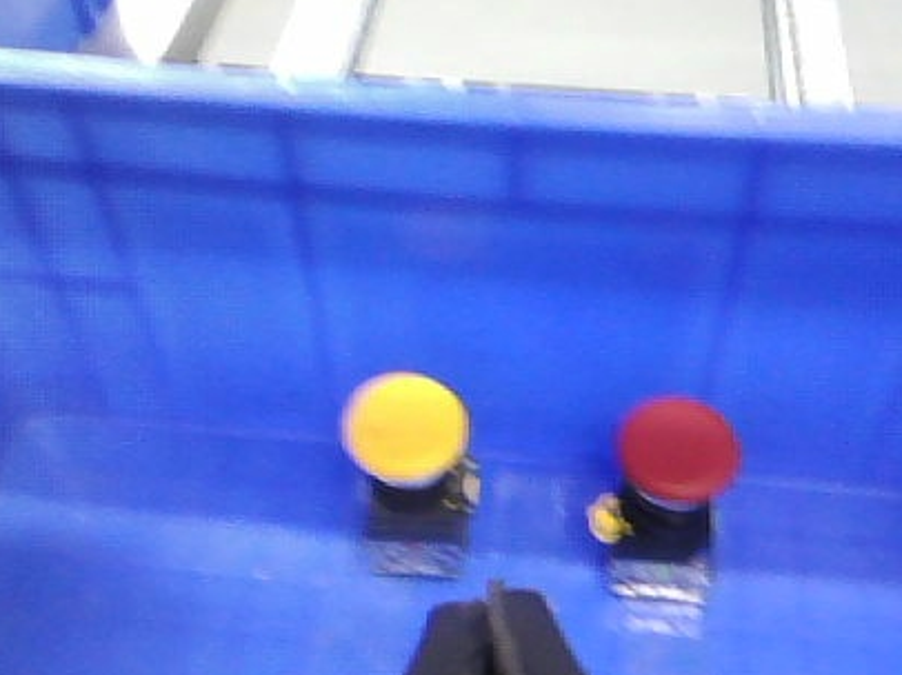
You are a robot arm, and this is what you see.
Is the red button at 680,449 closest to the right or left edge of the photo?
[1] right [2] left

1

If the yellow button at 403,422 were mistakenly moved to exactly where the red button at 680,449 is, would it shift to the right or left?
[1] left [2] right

2

